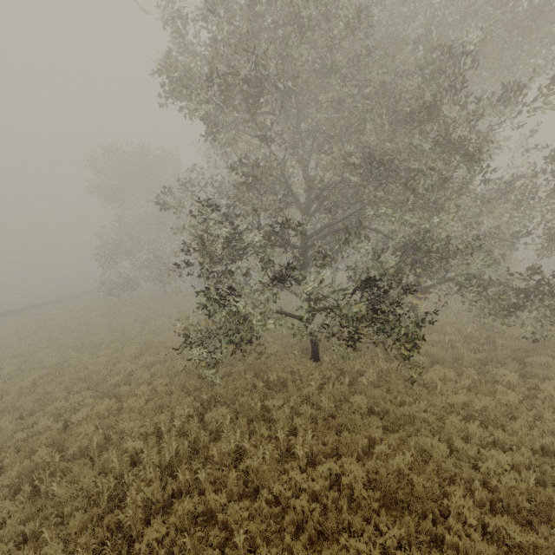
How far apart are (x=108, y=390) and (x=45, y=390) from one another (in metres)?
3.57

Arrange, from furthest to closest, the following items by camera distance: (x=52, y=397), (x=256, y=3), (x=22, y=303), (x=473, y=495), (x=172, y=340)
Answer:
(x=22, y=303) > (x=172, y=340) > (x=52, y=397) > (x=256, y=3) > (x=473, y=495)

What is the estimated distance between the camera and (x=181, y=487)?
20.6 feet

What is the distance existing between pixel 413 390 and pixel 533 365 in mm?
4453

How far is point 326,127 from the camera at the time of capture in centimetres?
935

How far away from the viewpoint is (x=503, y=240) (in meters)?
12.6

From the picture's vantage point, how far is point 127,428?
7883mm

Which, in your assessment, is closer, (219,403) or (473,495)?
(473,495)

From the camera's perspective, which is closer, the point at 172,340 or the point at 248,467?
the point at 248,467

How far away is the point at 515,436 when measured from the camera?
677 centimetres

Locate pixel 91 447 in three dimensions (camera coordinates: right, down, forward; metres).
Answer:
(-5.20, 4.77, 7.76)

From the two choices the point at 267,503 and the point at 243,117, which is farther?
the point at 243,117

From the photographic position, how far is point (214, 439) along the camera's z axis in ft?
27.0

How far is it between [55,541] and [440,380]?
11.0 meters

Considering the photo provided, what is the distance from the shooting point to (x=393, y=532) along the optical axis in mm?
4691

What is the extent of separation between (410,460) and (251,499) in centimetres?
371

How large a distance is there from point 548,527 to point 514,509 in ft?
1.91

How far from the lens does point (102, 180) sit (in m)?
26.5

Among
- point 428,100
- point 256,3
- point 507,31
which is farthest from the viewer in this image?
point 507,31

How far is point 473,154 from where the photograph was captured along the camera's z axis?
742 centimetres

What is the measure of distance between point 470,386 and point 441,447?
405 cm

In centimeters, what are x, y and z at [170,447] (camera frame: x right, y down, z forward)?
(-277, 440, 717)
